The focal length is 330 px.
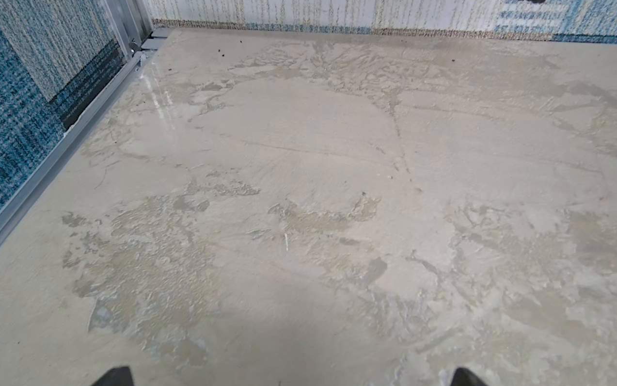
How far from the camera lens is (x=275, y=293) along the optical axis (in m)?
0.182

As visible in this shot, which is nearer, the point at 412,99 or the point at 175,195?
the point at 175,195

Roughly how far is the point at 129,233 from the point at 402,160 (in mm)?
197

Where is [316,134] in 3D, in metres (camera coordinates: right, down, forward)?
(0.005, -0.045, 0.268)

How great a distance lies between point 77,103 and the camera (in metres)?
0.354

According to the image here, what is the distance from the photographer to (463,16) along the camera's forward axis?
1.261 ft

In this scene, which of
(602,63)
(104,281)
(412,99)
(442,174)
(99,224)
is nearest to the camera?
(104,281)

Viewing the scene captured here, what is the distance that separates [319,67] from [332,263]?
20.7 cm

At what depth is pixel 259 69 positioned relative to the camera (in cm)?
33.0

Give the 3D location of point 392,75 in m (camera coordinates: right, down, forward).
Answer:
(0.079, -0.105, 0.321)

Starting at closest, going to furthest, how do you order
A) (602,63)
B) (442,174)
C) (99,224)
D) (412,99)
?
(99,224)
(442,174)
(412,99)
(602,63)

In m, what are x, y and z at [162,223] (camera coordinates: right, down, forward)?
(-0.098, 0.019, 0.211)

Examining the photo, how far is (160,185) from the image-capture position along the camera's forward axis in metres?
0.232

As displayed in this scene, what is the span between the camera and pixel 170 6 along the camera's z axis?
40.0cm

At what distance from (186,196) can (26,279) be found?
10.3cm

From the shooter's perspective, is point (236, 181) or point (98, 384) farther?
point (236, 181)

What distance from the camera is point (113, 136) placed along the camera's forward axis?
26.6 centimetres

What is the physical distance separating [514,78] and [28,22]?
454mm

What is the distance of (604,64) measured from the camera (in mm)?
328

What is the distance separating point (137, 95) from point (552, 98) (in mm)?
373

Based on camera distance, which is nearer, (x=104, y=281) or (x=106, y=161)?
(x=104, y=281)

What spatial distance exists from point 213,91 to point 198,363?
0.745 ft

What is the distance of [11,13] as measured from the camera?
0.274 meters
